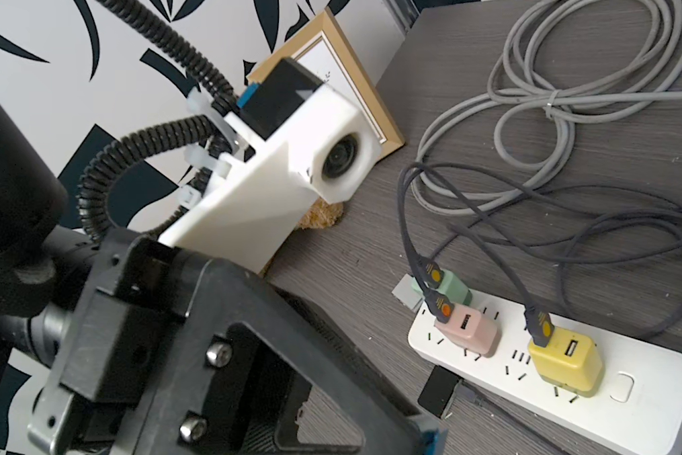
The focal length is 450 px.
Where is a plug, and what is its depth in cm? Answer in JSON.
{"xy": [568, 360], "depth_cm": 30.7}
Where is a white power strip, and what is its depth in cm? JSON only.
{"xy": [630, 416], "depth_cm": 30.9}
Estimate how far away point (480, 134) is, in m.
0.56
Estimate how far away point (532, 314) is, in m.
0.31
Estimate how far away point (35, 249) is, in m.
0.17
